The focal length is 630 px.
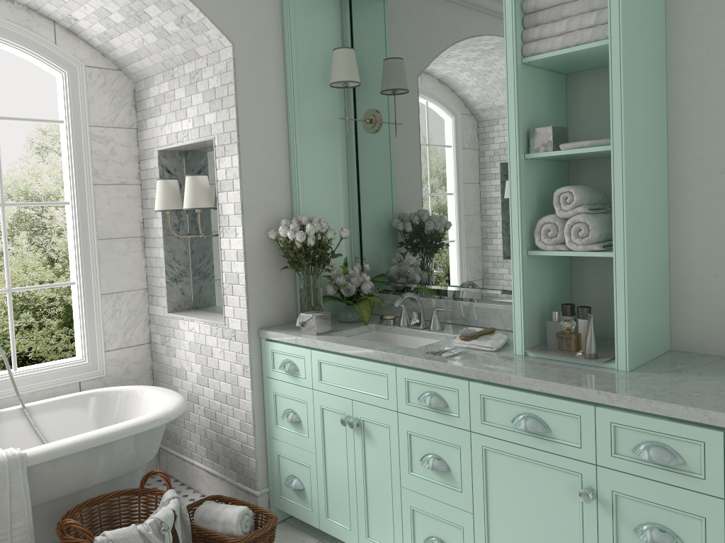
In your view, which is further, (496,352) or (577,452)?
(496,352)

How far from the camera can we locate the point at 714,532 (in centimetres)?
195

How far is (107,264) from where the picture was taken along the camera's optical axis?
4.20 metres

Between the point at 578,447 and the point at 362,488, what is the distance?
122 cm

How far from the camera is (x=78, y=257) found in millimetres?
4068

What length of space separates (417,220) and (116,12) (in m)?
2.12

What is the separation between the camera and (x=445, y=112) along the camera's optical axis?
136 inches

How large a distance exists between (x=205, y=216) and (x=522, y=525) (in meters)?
2.69

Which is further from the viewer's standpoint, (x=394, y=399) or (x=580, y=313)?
(x=394, y=399)

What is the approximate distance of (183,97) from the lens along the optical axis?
3.87 m

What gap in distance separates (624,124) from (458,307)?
57.0 inches

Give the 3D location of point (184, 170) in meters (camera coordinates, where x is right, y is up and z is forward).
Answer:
(-1.22, 0.51, 4.28)

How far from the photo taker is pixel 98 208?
4157 mm

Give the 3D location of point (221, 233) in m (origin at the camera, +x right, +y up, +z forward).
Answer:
(-0.83, 0.07, 3.68)

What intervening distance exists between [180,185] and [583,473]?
123 inches

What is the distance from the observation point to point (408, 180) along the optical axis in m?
3.67

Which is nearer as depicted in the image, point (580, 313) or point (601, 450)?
point (601, 450)

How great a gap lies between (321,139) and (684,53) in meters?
2.03

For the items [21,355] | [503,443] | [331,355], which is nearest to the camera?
[503,443]

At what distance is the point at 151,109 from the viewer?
13.7 feet

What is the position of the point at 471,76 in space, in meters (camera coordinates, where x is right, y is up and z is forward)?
(0.57, 0.89, 3.31)

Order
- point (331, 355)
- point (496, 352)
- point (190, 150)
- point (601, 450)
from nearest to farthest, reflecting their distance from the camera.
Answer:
point (601, 450)
point (496, 352)
point (331, 355)
point (190, 150)

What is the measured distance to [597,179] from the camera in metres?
2.87
